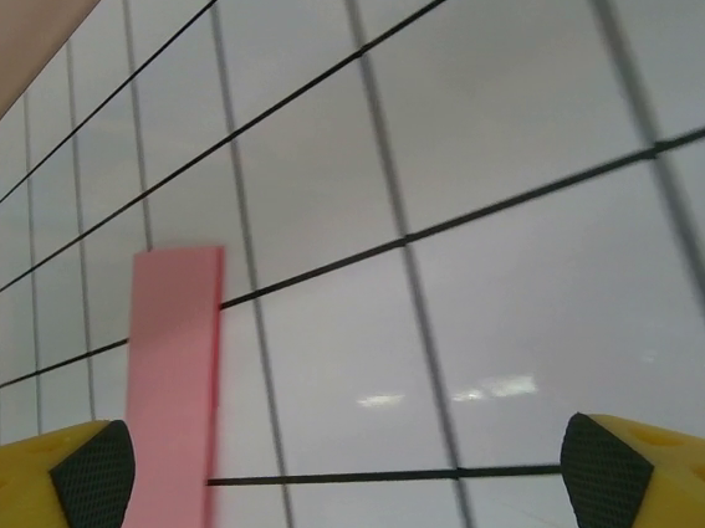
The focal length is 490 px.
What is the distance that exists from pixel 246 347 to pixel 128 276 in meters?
0.138

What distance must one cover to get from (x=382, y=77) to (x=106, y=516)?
21.0 centimetres

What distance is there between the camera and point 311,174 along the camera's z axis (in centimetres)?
25.8

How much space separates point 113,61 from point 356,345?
0.328 metres

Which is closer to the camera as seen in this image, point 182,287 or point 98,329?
point 182,287

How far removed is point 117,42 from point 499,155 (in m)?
0.346

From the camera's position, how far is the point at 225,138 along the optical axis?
0.303 metres

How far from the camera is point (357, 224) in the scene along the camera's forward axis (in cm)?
23.9

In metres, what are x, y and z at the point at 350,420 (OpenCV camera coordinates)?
(-0.001, 0.074, 0.233)

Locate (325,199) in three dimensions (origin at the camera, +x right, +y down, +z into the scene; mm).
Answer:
(-14, -33, 251)

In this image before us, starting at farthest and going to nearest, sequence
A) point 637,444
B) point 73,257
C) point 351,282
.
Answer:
point 73,257
point 351,282
point 637,444

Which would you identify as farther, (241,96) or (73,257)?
(73,257)

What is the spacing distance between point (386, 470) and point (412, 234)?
0.106m

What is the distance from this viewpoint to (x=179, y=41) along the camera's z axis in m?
0.339

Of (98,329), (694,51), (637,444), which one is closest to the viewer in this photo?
(637,444)

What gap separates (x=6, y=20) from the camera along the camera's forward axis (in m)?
0.466

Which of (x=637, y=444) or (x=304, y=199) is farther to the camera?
(x=304, y=199)

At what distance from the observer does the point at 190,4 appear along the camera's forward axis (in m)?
0.335

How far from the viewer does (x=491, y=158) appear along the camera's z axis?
201 millimetres

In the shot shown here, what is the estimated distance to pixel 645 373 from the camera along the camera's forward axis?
16.5 centimetres

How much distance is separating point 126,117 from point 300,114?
18.8cm

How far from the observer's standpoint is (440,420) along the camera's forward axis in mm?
207

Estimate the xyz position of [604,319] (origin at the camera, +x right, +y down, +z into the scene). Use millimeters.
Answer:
(88, 20, 173)
